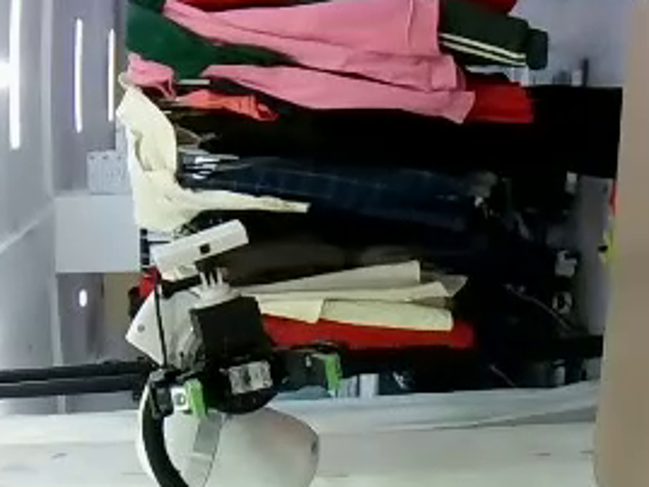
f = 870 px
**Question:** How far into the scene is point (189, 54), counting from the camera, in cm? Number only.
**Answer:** 190.9

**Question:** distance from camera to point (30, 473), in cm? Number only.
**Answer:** 193.5

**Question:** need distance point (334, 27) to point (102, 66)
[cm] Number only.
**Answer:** 541.3

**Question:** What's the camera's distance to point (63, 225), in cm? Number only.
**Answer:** 664.8

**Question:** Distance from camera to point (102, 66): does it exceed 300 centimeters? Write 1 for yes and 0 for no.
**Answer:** 1

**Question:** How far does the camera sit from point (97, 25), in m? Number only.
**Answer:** 6.754

